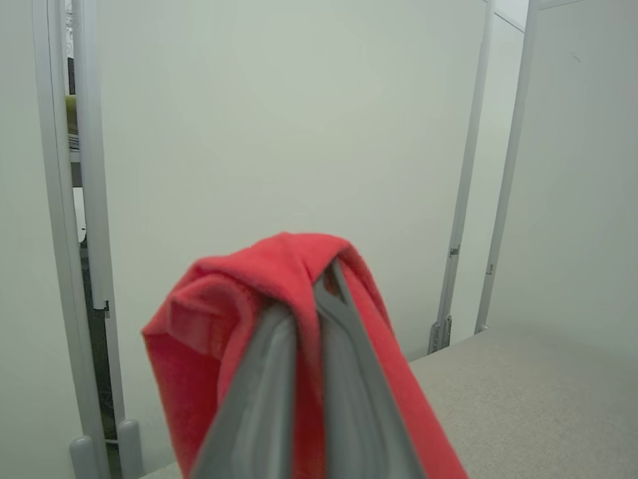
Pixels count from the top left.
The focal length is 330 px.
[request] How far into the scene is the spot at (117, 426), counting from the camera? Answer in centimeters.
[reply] 61.4 cm
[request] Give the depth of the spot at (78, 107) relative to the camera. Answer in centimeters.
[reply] 46.8 cm
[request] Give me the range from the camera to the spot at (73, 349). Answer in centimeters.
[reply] 53.7 cm
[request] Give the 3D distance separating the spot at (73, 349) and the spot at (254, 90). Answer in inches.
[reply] 22.1 in
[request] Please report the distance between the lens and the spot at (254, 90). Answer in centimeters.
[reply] 60.7 cm
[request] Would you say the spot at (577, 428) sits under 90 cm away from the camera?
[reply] yes
